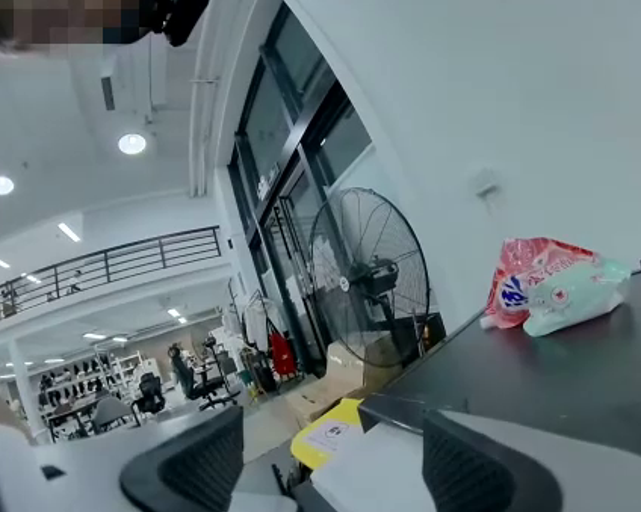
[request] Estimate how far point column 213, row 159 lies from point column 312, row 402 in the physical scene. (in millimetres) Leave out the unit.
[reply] 4990
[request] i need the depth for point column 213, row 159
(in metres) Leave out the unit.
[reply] 4.547
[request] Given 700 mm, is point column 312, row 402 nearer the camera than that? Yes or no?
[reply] No
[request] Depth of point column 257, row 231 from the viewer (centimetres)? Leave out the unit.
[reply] 387.2
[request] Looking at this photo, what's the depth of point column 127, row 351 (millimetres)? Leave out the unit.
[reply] 4518
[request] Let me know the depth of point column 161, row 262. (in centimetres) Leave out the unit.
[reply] 452.3
